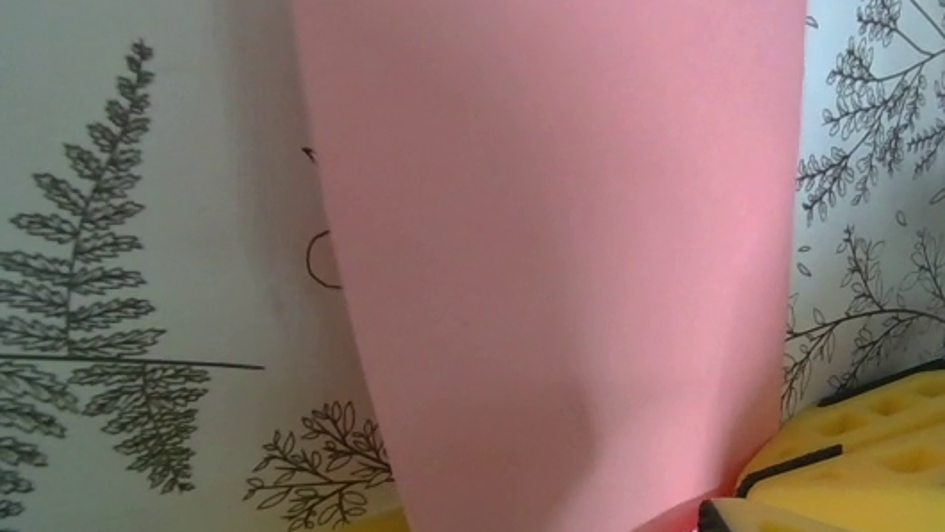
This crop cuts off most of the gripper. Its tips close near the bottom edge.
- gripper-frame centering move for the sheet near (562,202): 0.3 cm to the left, 3.9 cm up.
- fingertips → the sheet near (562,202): 4.4 cm.
